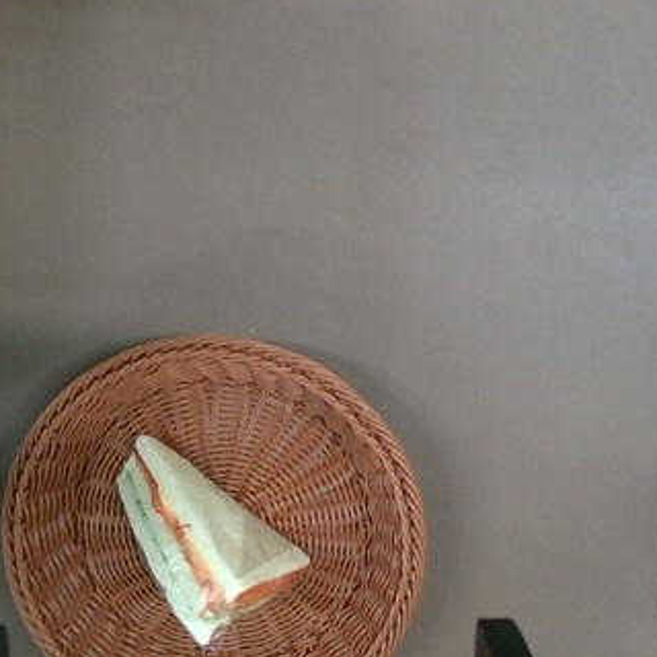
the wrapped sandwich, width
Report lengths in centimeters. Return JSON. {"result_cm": 7.2}
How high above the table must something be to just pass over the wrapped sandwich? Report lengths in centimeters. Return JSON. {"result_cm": 11.9}
